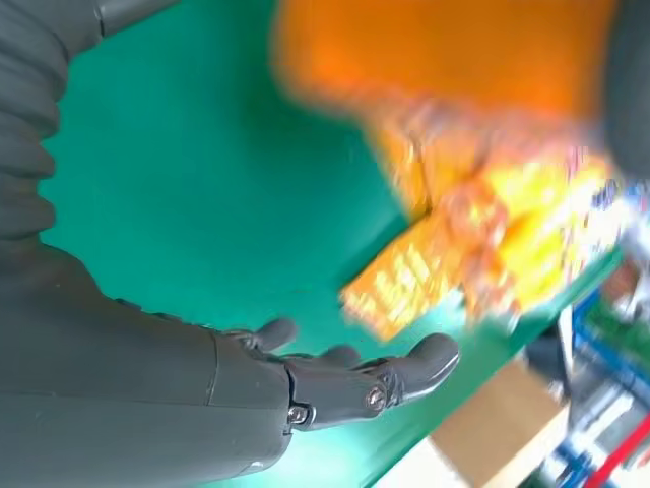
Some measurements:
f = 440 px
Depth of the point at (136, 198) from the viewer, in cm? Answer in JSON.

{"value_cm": 27.4}

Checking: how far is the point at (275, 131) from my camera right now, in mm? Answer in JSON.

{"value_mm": 297}

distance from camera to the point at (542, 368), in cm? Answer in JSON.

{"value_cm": 74.5}

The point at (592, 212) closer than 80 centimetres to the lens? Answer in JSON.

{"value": true}

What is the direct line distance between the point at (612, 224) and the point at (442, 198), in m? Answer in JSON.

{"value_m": 0.228}

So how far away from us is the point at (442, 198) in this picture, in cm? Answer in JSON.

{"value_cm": 40.3}

